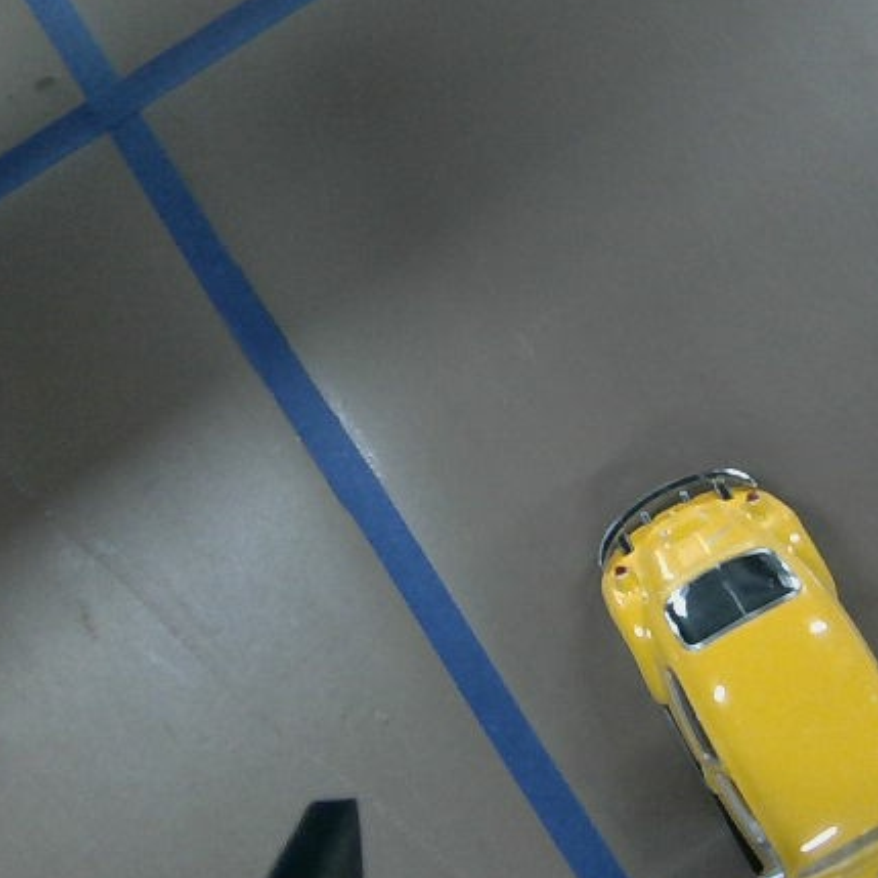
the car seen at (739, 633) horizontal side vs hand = right
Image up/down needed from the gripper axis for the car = up
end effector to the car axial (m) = 0.03
